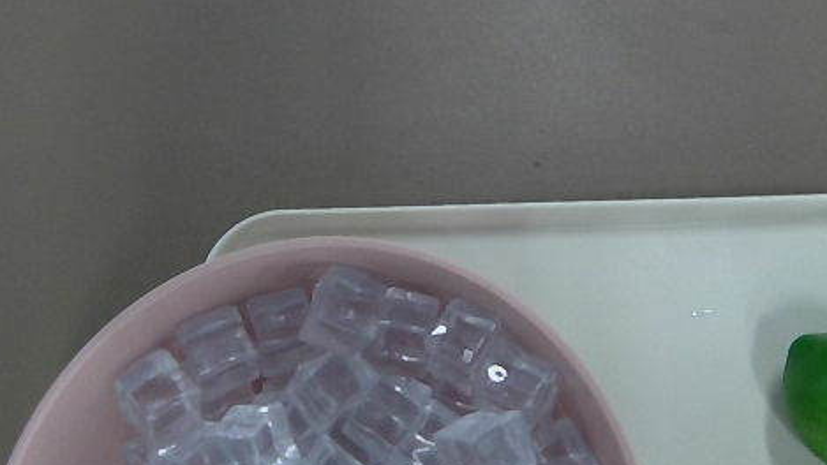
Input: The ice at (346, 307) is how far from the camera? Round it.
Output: around 11 inches
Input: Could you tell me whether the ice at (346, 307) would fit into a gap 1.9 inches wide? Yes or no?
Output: yes
